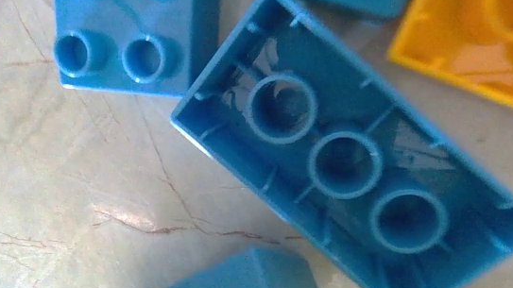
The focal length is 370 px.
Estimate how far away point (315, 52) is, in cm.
8.0
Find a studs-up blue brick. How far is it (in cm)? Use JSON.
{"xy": [130, 12], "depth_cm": 7.2}
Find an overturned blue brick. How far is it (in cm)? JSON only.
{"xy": [352, 163], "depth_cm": 8.1}
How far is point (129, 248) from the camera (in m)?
0.116
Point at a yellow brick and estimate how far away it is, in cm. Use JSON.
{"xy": [475, 22], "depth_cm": 6.1}
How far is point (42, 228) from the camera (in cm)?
12.3
